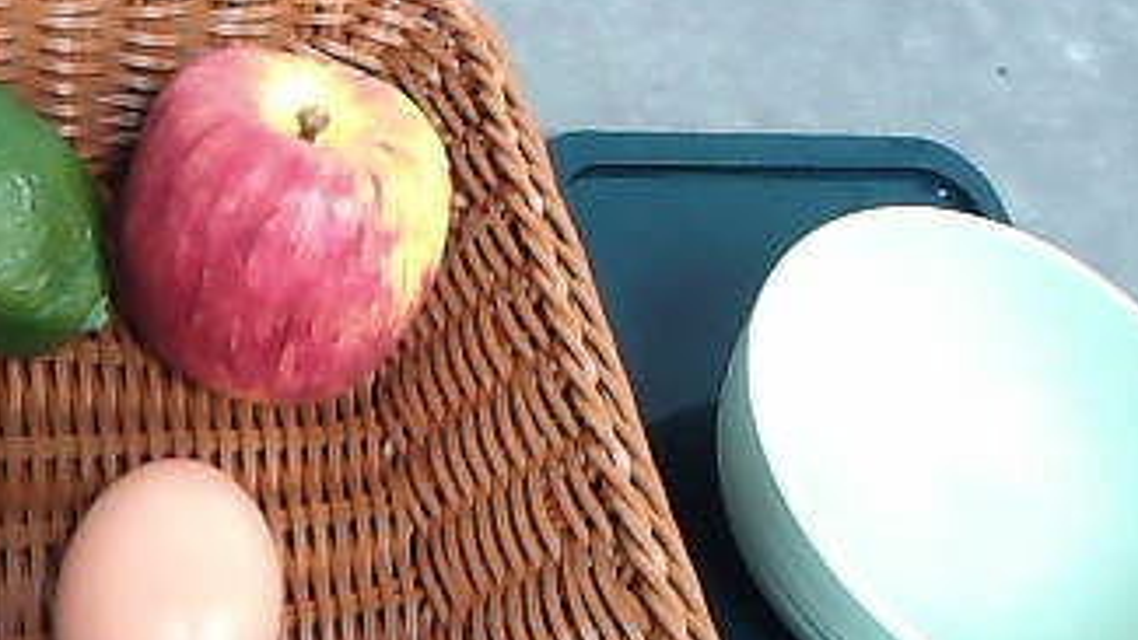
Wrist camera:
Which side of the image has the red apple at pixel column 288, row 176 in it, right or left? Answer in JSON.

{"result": "left"}

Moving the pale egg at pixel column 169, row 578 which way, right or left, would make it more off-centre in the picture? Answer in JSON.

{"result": "left"}

